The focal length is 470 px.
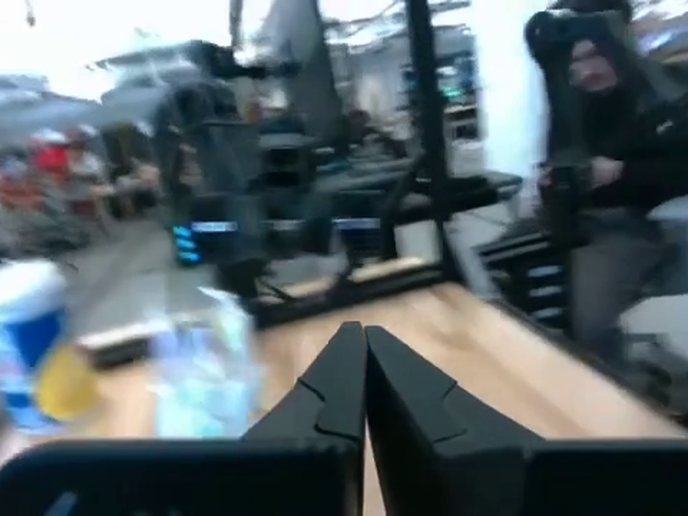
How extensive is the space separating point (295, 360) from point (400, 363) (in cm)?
46.9

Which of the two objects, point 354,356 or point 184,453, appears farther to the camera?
point 354,356

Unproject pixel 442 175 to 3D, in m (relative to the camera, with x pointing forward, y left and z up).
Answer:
(0.658, -0.136, 0.115)

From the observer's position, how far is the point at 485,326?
20.94 inches

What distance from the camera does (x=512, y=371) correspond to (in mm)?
448

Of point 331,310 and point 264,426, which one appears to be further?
point 331,310

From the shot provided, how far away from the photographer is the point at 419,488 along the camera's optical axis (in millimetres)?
65

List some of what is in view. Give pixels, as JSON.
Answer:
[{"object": "seated person", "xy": [634, 129]}, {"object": "basket", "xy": [202, 376]}]

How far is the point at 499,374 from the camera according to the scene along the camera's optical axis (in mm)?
449

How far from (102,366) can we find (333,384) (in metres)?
0.651

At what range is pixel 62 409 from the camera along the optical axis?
19.69 inches

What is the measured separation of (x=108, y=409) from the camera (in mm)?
516

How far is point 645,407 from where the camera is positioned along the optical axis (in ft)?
1.246

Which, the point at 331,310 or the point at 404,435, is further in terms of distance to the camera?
the point at 331,310

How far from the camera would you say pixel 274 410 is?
0.217 ft

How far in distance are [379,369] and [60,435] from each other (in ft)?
1.773

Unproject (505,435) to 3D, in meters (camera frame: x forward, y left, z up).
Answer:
(0.060, -0.021, -0.023)

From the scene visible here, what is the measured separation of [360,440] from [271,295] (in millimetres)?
668
